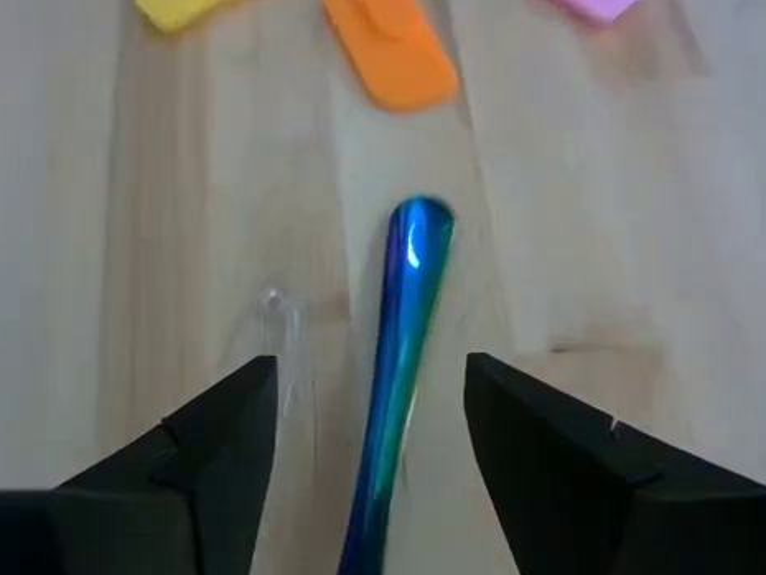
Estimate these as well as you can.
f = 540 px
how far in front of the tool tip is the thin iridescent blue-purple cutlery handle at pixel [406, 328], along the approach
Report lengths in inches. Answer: approx. 1.7 in
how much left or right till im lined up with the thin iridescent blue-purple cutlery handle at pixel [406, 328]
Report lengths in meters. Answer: right 0.010 m
